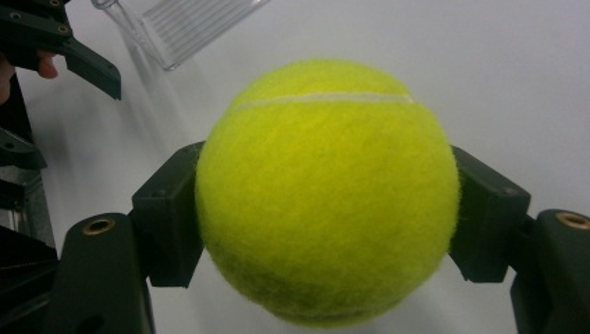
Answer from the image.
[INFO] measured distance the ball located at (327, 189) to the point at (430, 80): 174 mm
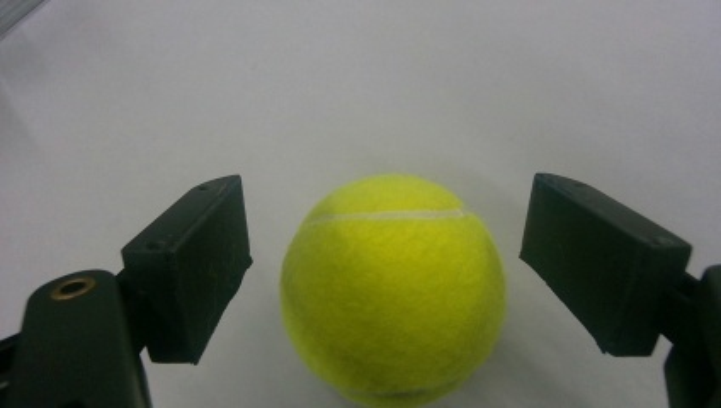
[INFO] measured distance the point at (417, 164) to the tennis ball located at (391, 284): 85 mm
